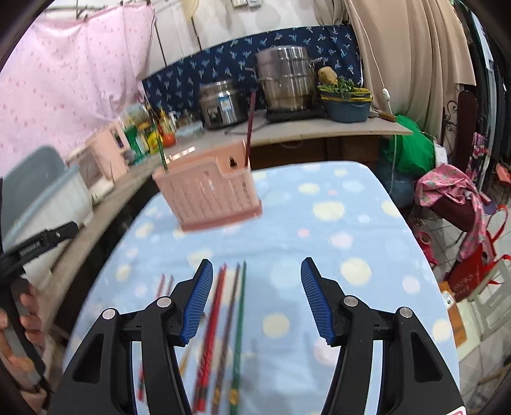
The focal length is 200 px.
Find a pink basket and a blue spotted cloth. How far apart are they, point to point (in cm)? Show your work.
Pink basket: pixel (206, 192), depth ≈ 35.8 cm
Blue spotted cloth: pixel (172, 88), depth ≈ 105.2 cm
Difference in the image plane ≈ 93.8 cm
Depth difference = 105.2 - 35.8 = 69.4 cm
Straight-line distance = sqrt(difference in the image plane^2 + depth difference^2) = sqrt(93.8^2 + 69.4^2) = 116.7 cm
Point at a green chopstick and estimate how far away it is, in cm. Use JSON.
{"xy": [236, 373], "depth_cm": 17.9}
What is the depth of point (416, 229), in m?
1.002
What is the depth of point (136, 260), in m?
0.380
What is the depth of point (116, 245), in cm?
64.6
